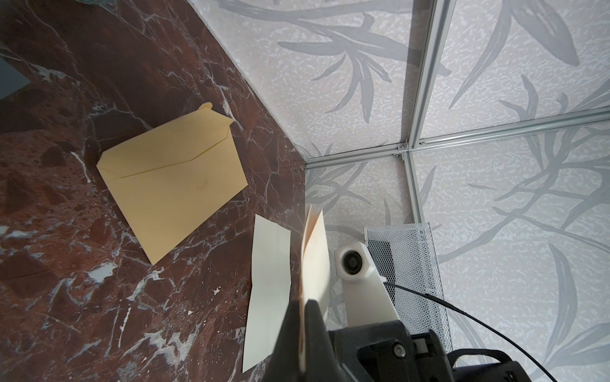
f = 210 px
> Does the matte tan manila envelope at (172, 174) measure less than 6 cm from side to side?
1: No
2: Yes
1
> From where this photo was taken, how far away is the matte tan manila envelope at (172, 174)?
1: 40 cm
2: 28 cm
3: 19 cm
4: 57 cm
2
